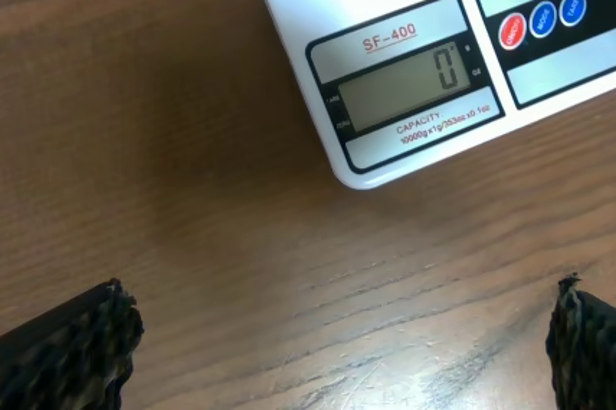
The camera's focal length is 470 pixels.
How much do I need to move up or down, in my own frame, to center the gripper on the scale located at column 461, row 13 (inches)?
1.5 up
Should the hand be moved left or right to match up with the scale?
right
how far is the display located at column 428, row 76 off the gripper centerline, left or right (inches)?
1.3 to the right
